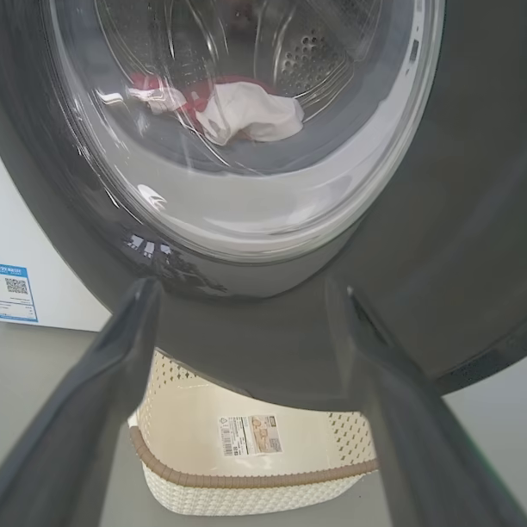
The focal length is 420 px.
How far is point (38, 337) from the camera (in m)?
0.635
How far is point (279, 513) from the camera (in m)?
0.511
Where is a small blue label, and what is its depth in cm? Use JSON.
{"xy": [4, 280], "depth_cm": 56.3}
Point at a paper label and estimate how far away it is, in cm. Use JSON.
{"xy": [249, 430], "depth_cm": 58.1}
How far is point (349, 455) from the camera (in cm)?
54.1
